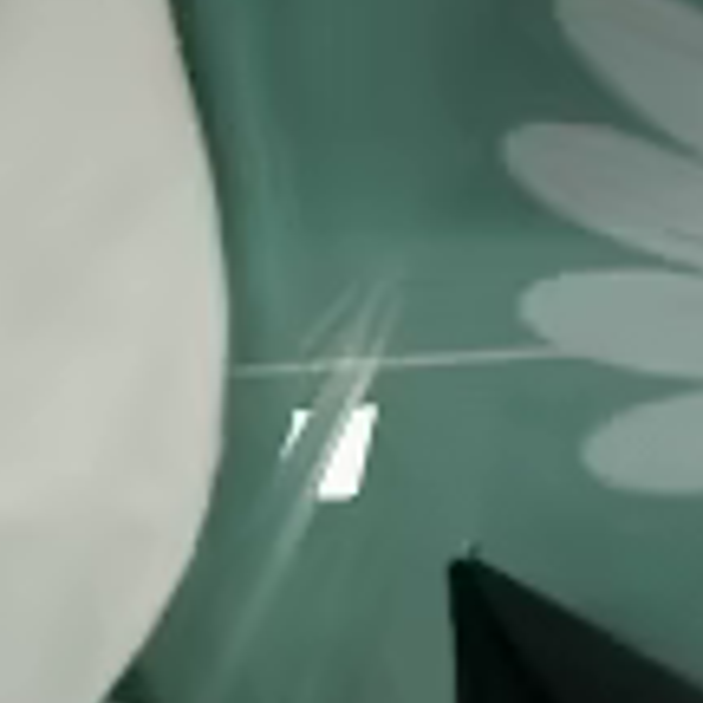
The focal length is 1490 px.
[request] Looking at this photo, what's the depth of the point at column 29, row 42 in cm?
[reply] approximately 22 cm
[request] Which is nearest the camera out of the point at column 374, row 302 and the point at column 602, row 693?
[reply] the point at column 602, row 693
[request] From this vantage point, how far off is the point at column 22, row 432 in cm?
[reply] approximately 27 cm
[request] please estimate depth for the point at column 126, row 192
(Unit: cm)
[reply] approximately 23 cm
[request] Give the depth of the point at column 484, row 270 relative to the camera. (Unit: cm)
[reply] approximately 21 cm
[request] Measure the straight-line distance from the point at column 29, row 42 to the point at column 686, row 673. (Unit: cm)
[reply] approximately 14 cm
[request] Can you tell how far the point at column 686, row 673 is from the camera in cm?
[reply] approximately 24 cm
